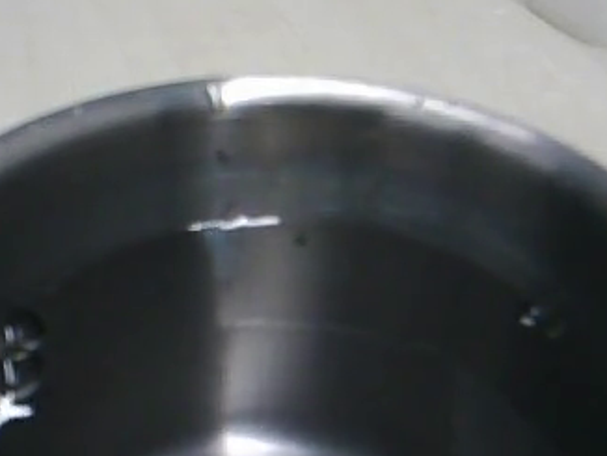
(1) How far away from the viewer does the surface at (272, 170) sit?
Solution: roughly 12.8 cm
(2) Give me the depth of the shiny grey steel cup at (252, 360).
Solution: roughly 13.9 cm
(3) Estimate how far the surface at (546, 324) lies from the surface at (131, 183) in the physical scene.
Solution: roughly 5.7 cm
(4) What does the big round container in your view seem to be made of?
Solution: Shiny metal, probably steel
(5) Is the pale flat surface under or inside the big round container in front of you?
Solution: Under
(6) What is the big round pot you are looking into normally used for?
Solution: It is normally used for cooking food.
